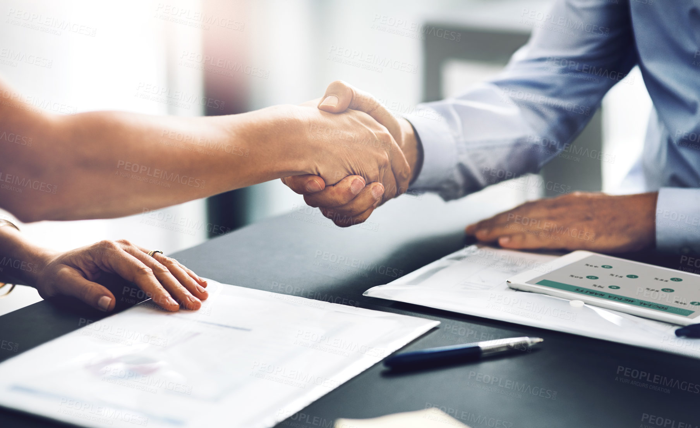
Prompt: I want to know how far the spot at [87, 252] is from the black pen at [457, 352]. Measure in inches. Digits only.
Response: 13.9

Prompt: I'm wondering how far the spot at [147, 302] is from the spot at [55, 314]. Measure in inches. Digits only.
Response: 3.2

Prompt: What distance is the spot at [147, 302] from the camera at, in inches? Digits only.
Response: 29.8

Prompt: Find the distance between the black pen at [457, 352] and the camera. Measure in inches. Digits only.
Response: 26.1

Prompt: how far away is the spot at [87, 252] from the camera in this shot
Measure in inches. Digits only.
Response: 29.9

Prompt: If I'm looking through this camera, how far away is the spot at [55, 314], in inches? Digits only.
Response: 28.7

Prompt: From the camera, how far is the spot at [610, 364], in inches? Digits only.
Response: 26.0

